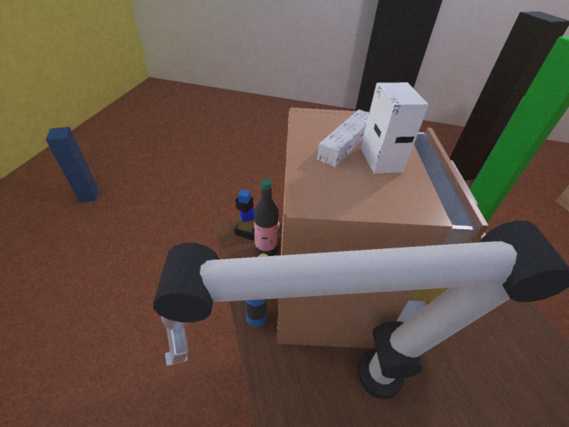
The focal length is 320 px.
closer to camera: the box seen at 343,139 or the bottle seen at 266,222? The box.
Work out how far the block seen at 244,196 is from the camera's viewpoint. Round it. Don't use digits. One hundred two centimetres.
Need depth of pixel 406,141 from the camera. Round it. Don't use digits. Sixty centimetres.
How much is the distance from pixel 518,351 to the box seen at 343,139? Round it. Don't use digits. Eighty centimetres.
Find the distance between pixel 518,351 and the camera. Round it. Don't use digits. Ninety centimetres.
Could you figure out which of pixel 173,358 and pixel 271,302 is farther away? Pixel 271,302.
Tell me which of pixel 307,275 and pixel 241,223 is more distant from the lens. Pixel 241,223.
